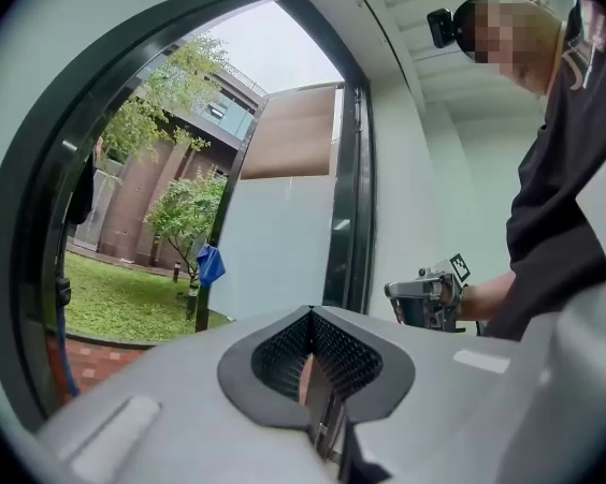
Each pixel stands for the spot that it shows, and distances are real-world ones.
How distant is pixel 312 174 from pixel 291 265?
18.58 inches

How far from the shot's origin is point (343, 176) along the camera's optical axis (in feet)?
2.398

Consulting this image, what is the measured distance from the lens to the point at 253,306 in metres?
0.745

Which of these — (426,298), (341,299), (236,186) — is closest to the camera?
(426,298)

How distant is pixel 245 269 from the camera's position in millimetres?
797

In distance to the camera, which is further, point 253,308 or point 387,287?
point 253,308

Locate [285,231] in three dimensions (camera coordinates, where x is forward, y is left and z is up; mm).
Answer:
(776, 86, 52)

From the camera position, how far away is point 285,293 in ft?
2.338

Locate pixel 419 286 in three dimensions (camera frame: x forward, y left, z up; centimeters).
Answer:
(24.1, -20.2, -7.9)

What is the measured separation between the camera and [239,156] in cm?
97.3

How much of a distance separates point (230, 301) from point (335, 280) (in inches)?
21.57

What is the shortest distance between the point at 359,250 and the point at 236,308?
0.657m

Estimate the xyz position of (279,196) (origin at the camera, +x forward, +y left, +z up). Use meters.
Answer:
(0.826, 0.122, 0.237)

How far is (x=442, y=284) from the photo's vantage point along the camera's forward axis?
232 millimetres

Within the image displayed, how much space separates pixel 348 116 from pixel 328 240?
777mm

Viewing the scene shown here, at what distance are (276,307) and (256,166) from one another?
2.634ft

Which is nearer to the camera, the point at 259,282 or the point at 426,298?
the point at 426,298

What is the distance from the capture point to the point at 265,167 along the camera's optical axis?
891 millimetres

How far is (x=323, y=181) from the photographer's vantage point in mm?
765

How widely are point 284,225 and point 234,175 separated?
0.517 metres

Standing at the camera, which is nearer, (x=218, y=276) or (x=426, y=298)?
(x=426, y=298)

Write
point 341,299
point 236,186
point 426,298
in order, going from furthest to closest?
point 236,186
point 341,299
point 426,298

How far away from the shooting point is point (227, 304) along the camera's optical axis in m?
0.785
